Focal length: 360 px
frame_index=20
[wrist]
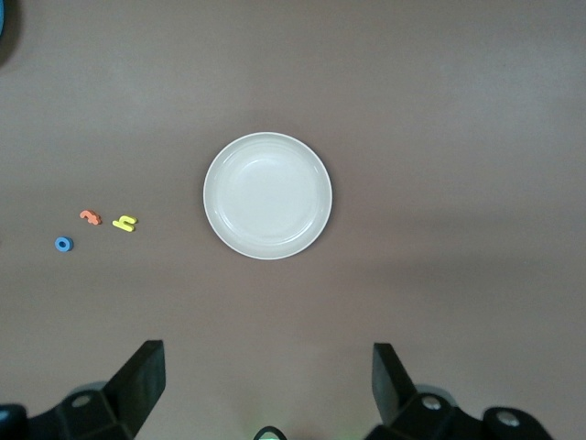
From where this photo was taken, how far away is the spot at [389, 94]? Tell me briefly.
Looks like 53.4 centimetres.
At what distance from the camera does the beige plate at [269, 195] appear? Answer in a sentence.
It's about 56.6 centimetres away.
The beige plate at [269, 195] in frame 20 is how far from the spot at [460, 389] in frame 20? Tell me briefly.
roughly 49.4 centimetres
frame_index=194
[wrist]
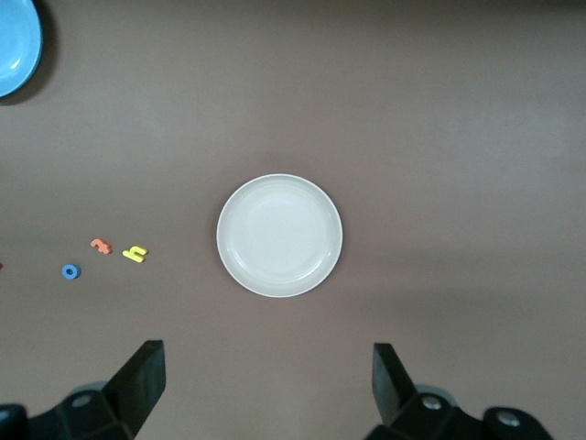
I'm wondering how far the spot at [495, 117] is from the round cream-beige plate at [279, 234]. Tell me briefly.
Somewhere around 39.3 centimetres.
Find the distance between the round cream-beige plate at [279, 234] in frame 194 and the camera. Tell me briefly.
Somewhere near 58.0 centimetres.
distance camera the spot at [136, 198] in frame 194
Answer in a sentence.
It's 57.8 centimetres away.
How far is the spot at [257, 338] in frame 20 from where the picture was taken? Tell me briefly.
62.8 centimetres or so.
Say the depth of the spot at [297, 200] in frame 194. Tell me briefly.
57.1 centimetres from the camera.
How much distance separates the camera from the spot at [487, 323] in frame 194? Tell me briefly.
60.3 centimetres, roughly.
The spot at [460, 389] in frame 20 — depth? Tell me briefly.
64.0 centimetres or so.
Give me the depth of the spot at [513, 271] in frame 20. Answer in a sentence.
It's roughly 58.9 centimetres from the lens.
